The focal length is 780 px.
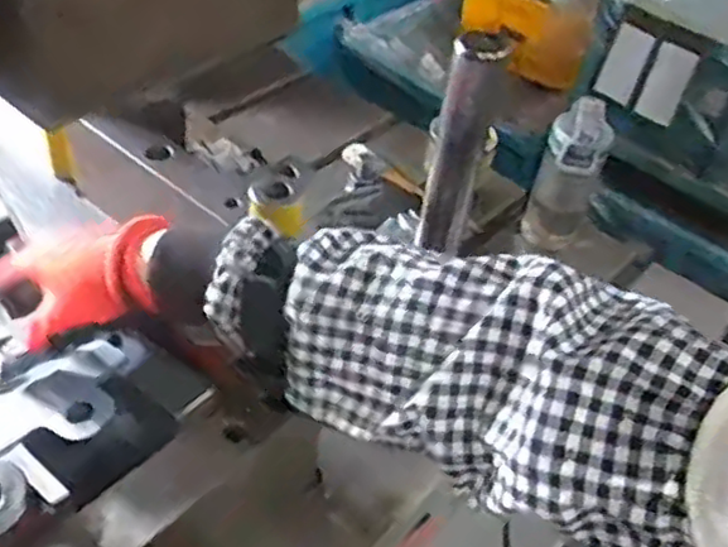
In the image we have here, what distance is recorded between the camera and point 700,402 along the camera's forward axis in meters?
0.282

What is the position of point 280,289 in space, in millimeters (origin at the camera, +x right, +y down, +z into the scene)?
(-40, 8, 381)

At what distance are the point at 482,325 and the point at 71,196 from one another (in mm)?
536

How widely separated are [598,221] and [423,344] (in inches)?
63.40

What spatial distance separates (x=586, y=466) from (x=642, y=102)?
1.720 m

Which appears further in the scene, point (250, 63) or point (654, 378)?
point (250, 63)

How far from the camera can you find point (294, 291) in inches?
14.53

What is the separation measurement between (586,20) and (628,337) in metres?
1.638

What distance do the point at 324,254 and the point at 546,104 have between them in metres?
1.800

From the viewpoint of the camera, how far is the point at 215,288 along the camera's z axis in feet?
1.269

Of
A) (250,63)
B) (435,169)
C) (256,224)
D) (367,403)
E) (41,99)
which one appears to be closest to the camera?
(41,99)

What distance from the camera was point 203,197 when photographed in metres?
0.622

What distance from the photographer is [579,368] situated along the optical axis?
0.956ft

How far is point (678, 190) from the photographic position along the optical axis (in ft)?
5.764

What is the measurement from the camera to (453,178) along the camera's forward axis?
19.47 inches

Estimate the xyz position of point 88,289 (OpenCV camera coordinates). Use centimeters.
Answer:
(-14.6, 0.9, 41.5)

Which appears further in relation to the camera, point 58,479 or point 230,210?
point 230,210

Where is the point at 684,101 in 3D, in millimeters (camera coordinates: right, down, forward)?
(702, -376, 1733)

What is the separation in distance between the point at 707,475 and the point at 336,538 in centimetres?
31.9

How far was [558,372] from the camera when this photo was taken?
29.7cm

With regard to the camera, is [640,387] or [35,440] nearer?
[640,387]

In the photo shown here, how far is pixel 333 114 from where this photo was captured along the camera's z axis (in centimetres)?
113.1

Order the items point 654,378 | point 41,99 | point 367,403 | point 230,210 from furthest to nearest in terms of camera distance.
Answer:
point 230,210
point 367,403
point 654,378
point 41,99
